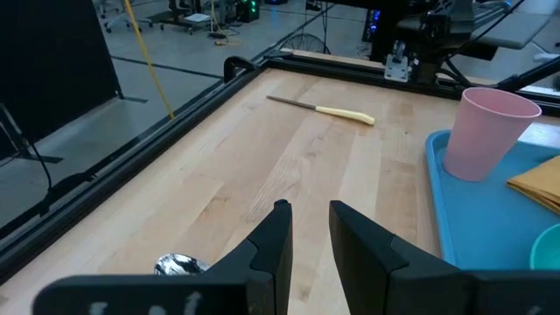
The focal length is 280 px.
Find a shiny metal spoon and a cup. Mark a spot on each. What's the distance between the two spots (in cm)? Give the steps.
Shiny metal spoon: pixel (173, 263), depth ≈ 24.2 cm
Cup: pixel (496, 114), depth ≈ 31.5 cm
Offset in the image plane ≈ 36.3 cm
Depth offset = 31.5 - 24.2 = 7.3 cm
Straight-line distance = sqrt(offset in the image plane^2 + depth offset^2) = sqrt(36.3^2 + 7.3^2) = 37.0 cm
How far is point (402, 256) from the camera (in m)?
0.063
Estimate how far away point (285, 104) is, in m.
0.552
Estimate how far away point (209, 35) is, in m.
3.941
